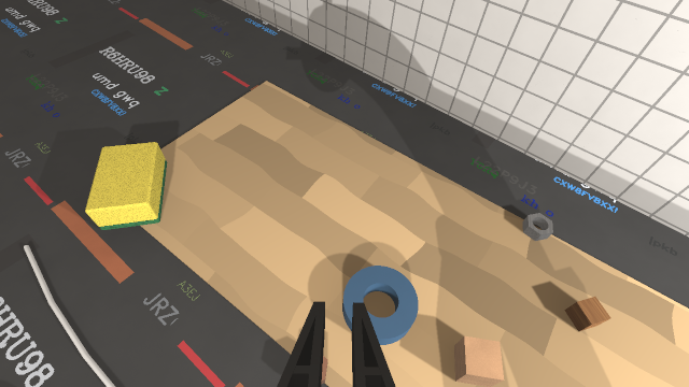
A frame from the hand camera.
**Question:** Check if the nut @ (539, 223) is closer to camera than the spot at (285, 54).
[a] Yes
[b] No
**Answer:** [a] Yes

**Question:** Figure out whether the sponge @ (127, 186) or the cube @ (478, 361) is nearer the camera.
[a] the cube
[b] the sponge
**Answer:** [a] the cube

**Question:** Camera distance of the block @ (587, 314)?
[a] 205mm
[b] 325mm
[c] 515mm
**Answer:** [b] 325mm

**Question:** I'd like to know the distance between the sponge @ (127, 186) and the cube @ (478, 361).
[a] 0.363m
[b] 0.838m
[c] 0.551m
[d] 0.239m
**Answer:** [a] 0.363m

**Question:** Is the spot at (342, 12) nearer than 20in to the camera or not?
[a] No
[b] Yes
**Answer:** [a] No

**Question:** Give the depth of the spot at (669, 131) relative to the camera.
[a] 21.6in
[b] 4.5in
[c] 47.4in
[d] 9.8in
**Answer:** [a] 21.6in

